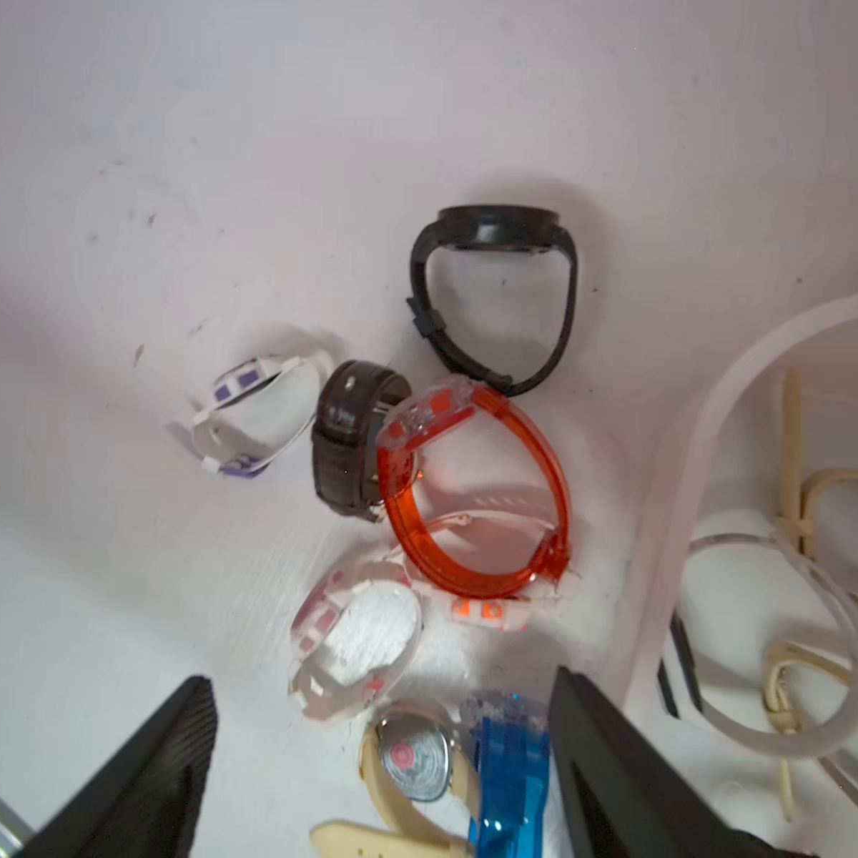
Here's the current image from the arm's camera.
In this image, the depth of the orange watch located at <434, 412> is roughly 167 millimeters.
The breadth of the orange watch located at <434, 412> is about 65 millimeters.
